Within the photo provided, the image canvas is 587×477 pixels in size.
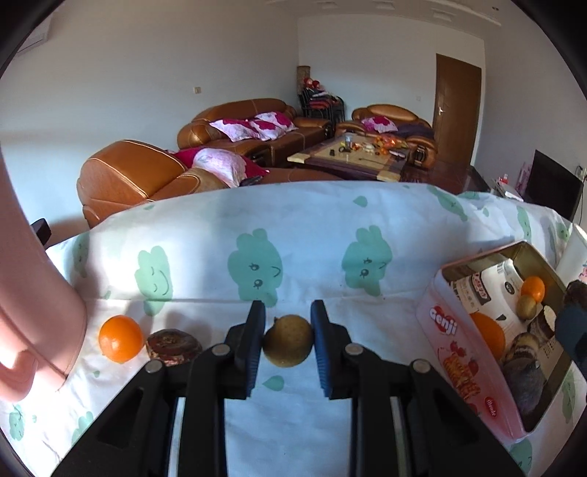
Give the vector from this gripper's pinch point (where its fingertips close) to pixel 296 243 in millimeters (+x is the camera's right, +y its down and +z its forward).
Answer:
(8, -41, 47)

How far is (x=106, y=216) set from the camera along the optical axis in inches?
40.79

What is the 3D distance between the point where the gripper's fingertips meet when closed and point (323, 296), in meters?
0.059

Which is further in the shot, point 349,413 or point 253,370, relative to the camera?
point 349,413

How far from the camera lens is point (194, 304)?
0.177 m

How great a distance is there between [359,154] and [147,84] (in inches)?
85.03

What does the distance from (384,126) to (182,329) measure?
11.700 ft

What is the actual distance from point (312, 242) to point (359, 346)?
10.9 centimetres

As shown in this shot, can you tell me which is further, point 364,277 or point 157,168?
point 157,168

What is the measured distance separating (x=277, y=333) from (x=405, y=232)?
0.479 feet

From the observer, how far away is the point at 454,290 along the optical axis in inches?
6.46

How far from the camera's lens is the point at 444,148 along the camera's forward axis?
308.6cm

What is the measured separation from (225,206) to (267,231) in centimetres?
4.7

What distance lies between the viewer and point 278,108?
9.450 feet

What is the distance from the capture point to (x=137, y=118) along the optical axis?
153.6 cm

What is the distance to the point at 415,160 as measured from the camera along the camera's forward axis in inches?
103.71

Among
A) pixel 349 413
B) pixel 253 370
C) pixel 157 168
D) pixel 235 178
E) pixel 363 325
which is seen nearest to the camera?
pixel 253 370

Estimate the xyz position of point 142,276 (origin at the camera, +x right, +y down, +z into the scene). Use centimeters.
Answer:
(-13.5, 2.4, 17.8)

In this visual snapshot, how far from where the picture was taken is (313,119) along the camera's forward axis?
120.70 inches

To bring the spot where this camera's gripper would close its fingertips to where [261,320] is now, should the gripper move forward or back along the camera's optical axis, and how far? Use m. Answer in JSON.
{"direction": "back", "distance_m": 0.021}

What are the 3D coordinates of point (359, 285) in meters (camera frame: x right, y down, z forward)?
(0.063, 0.029, 0.186)

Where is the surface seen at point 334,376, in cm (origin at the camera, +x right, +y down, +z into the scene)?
(1.7, 4.4, 7.0)

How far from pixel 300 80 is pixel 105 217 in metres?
4.111

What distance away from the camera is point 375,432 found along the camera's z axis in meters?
0.041

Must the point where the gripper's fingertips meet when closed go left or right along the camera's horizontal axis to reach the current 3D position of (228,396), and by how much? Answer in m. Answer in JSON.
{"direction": "left", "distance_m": 0.021}

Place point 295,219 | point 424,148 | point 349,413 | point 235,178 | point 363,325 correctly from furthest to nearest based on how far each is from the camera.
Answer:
point 424,148 > point 235,178 > point 295,219 > point 363,325 > point 349,413

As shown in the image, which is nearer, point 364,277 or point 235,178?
point 364,277
